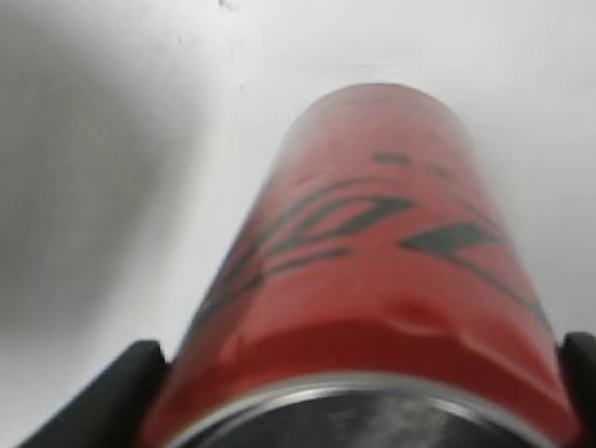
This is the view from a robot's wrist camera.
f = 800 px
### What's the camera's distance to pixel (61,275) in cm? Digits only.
36.8

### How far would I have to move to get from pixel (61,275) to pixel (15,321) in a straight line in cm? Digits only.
2.9

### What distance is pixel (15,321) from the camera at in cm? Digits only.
37.2

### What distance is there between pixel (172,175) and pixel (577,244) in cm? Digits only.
18.1

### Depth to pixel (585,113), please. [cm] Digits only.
34.0

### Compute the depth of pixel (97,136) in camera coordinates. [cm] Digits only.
36.2

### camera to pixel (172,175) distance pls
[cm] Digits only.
36.0

